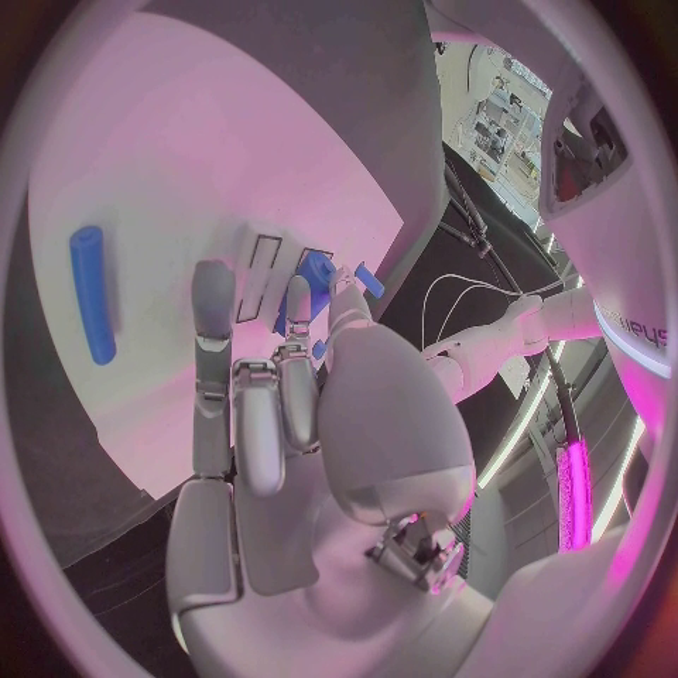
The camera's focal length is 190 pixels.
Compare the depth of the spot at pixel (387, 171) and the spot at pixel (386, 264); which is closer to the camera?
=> the spot at pixel (387, 171)
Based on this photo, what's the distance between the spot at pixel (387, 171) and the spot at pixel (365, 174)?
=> about 4.4 cm
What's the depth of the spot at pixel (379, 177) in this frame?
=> about 16.2 cm
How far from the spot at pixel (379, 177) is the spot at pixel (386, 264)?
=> about 21.5 cm
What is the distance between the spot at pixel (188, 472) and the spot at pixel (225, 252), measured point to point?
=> about 28.8 cm
